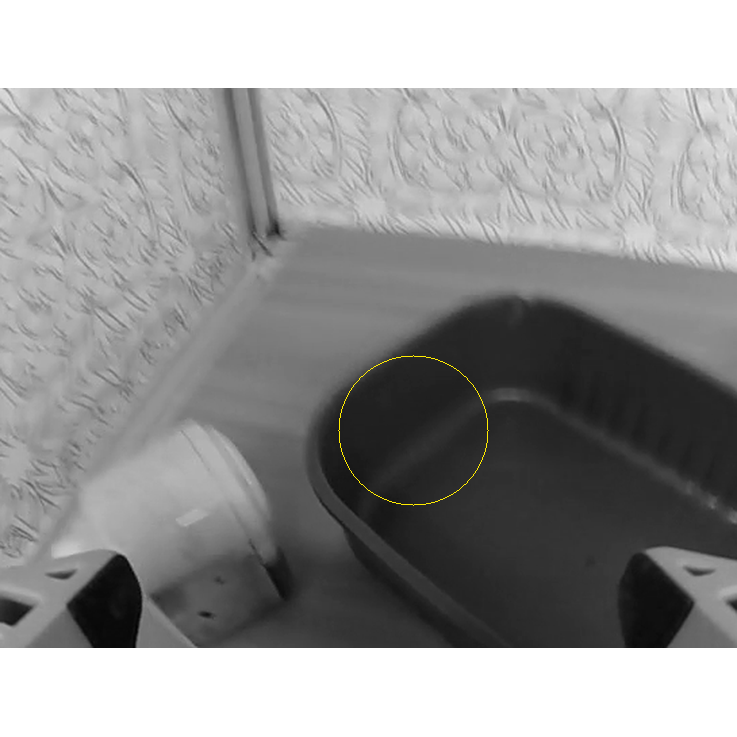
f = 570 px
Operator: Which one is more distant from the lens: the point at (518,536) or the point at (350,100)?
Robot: The point at (350,100).
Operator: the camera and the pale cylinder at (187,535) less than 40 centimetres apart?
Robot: Yep.
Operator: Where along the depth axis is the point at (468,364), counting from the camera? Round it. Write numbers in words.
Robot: Thirty centimetres.
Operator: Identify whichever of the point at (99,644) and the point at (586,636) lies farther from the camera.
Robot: The point at (586,636).
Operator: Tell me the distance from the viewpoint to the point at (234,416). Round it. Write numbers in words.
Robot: Thirty-three centimetres.
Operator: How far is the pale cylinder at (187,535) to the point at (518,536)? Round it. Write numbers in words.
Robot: Fifteen centimetres.
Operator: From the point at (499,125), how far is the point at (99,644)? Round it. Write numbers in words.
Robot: Forty-four centimetres.
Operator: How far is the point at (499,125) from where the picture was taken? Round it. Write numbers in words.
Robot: Forty-two centimetres.
